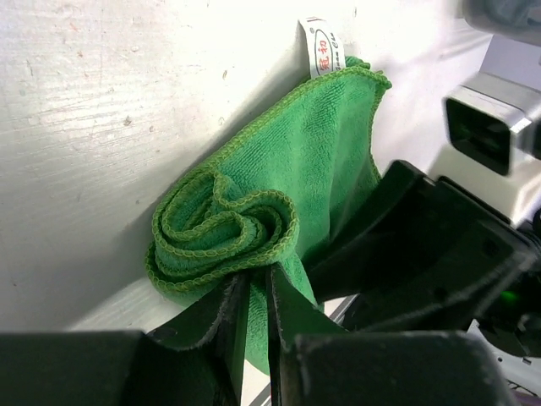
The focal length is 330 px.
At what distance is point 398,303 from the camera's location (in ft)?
0.55

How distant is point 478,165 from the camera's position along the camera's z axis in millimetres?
178

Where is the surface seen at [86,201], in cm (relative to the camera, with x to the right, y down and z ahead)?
(-6.2, -0.1, 10.7)

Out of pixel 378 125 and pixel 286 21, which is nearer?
pixel 286 21

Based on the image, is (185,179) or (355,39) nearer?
(185,179)

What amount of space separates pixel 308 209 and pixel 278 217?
5.6 centimetres

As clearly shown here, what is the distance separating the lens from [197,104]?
125mm

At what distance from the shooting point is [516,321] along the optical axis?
23.6 centimetres

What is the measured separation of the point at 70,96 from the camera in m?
0.09

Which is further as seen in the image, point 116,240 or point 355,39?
point 355,39

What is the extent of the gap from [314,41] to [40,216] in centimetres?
14.1

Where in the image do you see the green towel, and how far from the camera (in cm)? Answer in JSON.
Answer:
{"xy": [287, 169], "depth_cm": 16.7}

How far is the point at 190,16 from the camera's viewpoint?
0.11 metres

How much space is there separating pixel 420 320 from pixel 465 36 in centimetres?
36.8

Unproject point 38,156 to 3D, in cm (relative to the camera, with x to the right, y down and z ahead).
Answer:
(-6.6, -1.4, 9.1)

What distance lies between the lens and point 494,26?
0.34m

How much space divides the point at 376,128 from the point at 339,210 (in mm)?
100

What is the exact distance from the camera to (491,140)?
16.1cm
